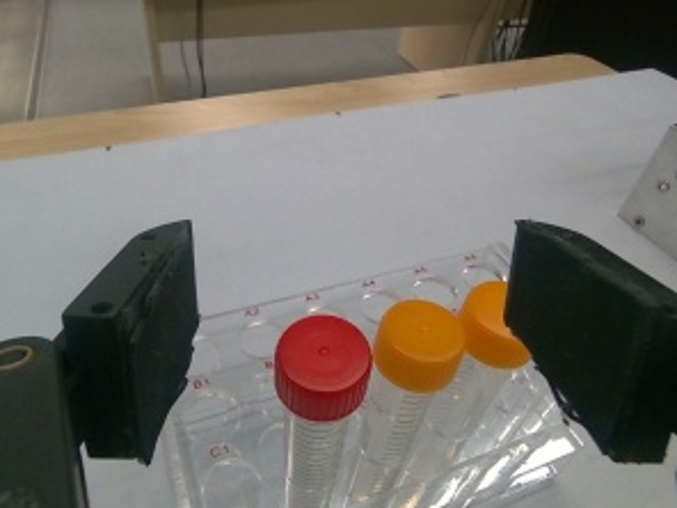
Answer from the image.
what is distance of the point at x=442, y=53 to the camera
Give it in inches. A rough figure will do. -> 80
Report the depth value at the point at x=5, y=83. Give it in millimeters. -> 1844
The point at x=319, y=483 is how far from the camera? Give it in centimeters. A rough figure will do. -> 14
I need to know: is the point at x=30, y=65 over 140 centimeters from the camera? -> yep
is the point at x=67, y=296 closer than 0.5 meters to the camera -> yep
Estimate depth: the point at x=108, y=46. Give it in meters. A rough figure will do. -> 2.19
